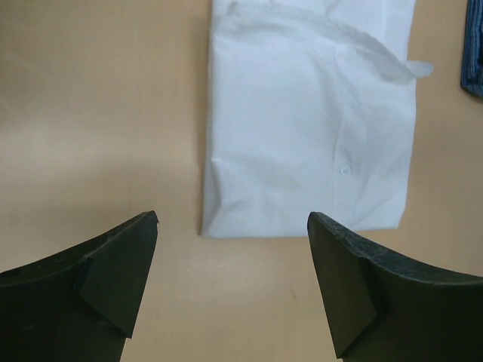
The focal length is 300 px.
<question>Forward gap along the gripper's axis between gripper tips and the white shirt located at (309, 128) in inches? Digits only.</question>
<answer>6.4</answer>
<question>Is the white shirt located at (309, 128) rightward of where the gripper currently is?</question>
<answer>Yes.</answer>
